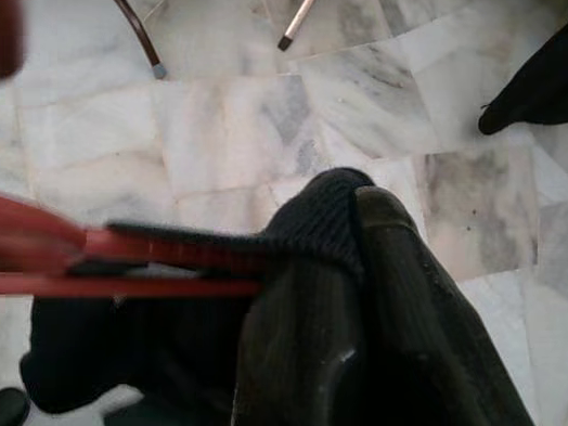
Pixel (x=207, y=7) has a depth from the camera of 40.5 inches.
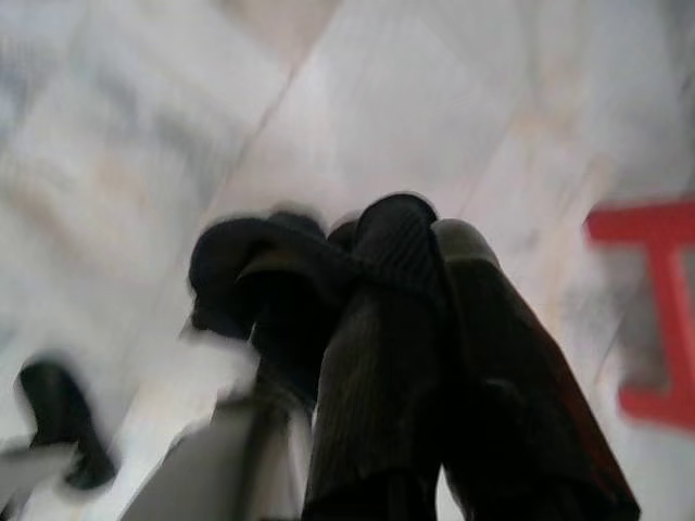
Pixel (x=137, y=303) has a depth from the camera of 23.8 inches.
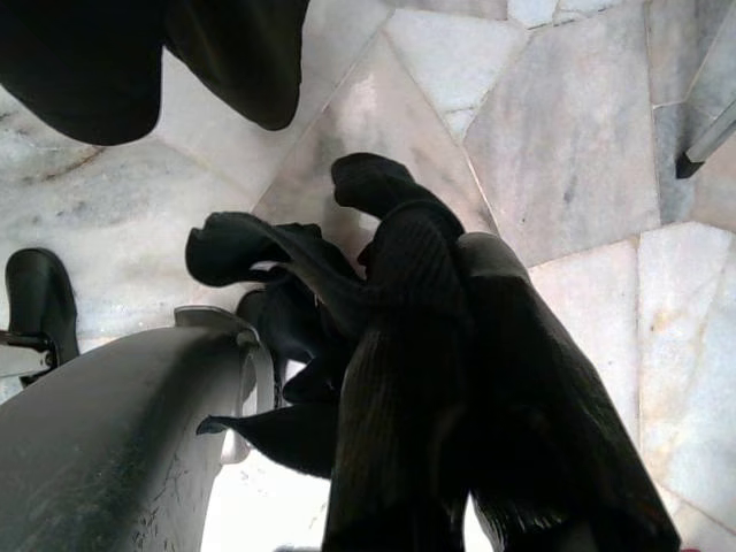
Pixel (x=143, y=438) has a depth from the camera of 5.6 inches.
